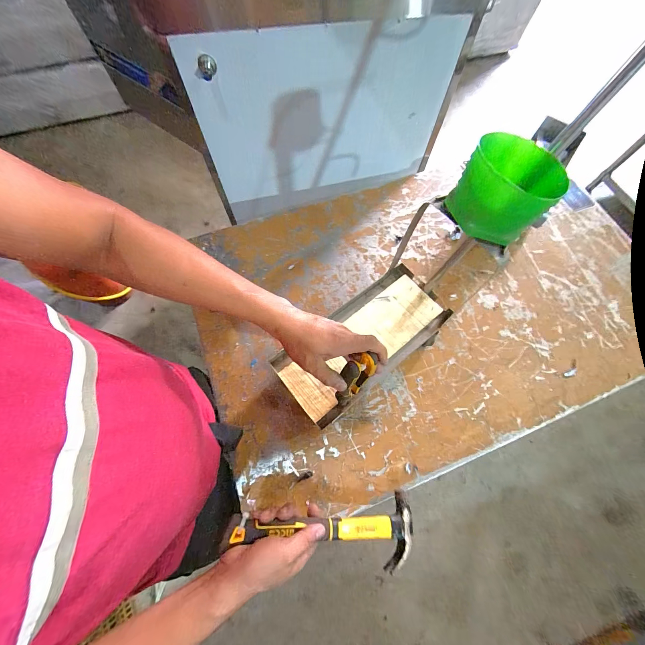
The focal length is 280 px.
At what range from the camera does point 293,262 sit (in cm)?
75.1

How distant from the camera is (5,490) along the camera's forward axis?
17.9 centimetres

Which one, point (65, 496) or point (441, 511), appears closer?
point (65, 496)

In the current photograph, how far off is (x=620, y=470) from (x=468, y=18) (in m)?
1.81

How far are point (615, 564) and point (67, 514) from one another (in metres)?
1.90

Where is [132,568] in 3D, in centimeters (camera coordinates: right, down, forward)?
(-18.7, 24.3, 27.6)

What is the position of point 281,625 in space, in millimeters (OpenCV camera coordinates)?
(-158, 1189, 1086)

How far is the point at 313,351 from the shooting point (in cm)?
37.0

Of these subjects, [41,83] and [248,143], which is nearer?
[248,143]

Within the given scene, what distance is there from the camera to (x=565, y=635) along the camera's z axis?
1079mm

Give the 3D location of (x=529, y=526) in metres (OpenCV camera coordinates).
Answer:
(0.926, 0.914, 1.228)

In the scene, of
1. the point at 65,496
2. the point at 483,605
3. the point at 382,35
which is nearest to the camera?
the point at 65,496

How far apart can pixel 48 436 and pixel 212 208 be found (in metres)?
1.99

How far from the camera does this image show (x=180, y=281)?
362 millimetres

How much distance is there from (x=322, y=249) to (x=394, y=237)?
202 mm

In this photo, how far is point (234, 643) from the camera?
1059 millimetres

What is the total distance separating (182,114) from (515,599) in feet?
7.91

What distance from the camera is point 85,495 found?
0.743ft

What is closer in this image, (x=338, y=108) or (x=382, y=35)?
(x=382, y=35)

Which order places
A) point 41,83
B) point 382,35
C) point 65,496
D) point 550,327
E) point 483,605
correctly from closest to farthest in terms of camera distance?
point 65,496 < point 382,35 < point 550,327 < point 483,605 < point 41,83

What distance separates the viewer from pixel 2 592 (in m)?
0.17

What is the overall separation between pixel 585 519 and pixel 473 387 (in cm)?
124.1

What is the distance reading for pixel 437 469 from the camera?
572 millimetres
